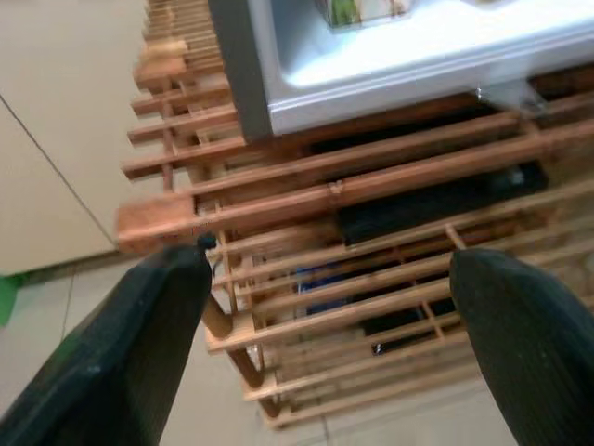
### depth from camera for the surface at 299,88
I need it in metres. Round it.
0.28 m

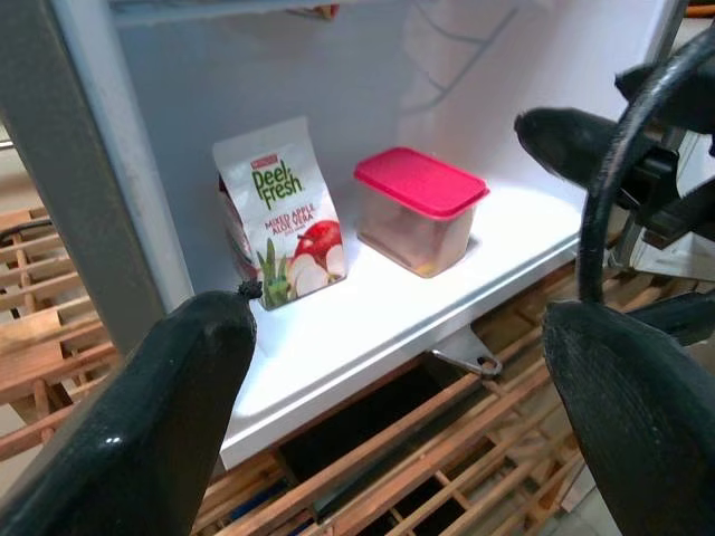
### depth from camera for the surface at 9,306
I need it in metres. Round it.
0.38 m

